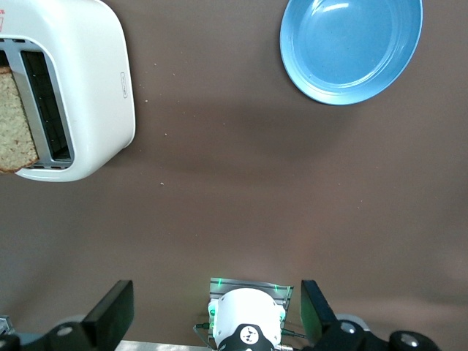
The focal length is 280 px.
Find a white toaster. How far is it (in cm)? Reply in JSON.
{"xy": [88, 80], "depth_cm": 33.1}
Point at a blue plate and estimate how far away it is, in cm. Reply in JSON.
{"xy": [351, 47], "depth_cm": 42.8}
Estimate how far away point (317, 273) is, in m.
0.644
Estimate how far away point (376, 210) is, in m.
0.564
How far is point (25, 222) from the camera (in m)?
0.608
